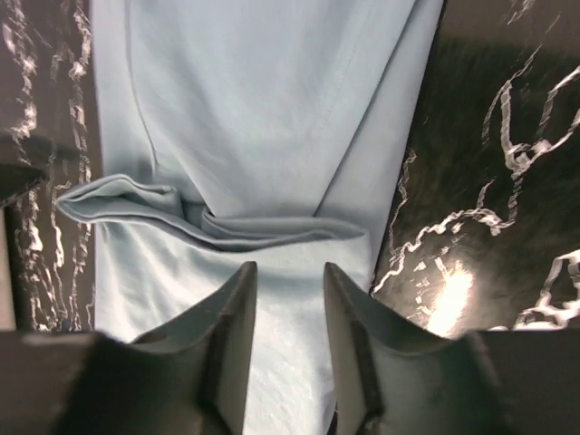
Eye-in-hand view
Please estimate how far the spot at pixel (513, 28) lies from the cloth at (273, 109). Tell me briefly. Somewhere around 0.13 meters.
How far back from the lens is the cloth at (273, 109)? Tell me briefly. About 0.22 meters from the camera.
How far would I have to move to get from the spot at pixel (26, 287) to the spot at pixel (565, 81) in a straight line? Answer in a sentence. It's about 0.60 meters.
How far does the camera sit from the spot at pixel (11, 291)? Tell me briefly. Looks like 0.49 meters.
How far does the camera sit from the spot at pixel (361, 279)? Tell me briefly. Maybe 0.20 meters.
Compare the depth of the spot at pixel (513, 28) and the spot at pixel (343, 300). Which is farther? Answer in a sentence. My answer is the spot at pixel (513, 28).
